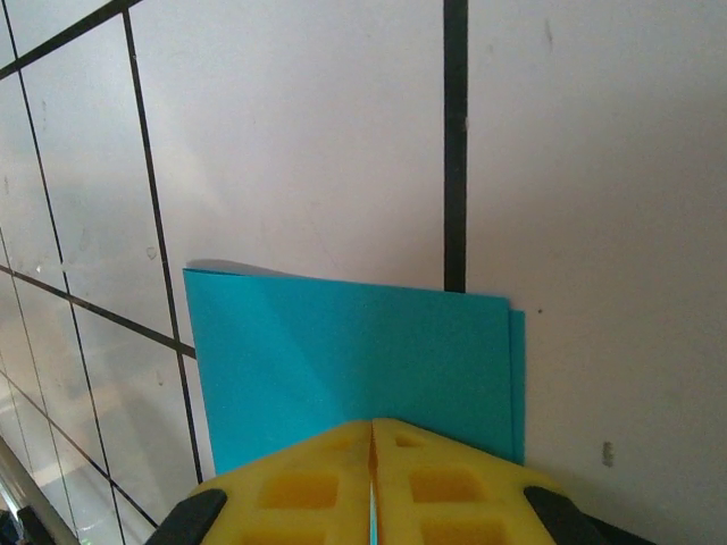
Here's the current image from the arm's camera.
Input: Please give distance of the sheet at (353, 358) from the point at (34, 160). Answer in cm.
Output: 19.1 cm
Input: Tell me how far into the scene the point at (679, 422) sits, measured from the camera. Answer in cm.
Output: 5.7 cm
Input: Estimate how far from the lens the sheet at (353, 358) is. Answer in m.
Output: 0.093 m
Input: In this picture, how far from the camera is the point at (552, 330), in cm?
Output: 6.5 cm
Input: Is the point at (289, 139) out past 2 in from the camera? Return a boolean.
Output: true
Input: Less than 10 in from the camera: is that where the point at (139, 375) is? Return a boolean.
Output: true
